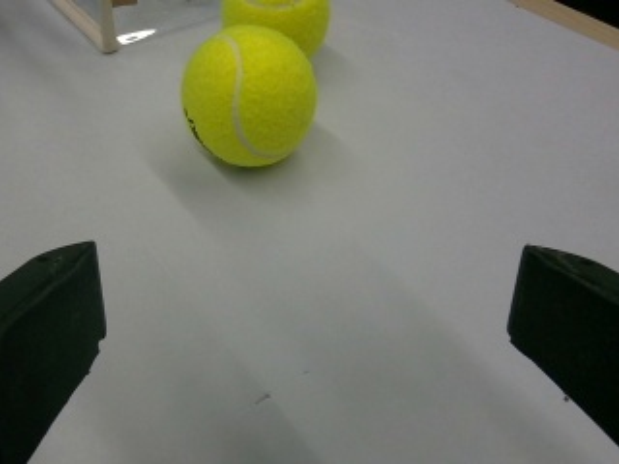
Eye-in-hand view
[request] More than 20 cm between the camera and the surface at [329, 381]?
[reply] no
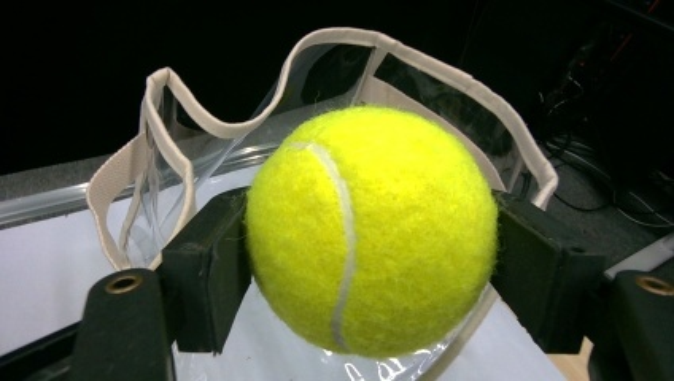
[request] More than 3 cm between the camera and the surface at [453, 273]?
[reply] yes
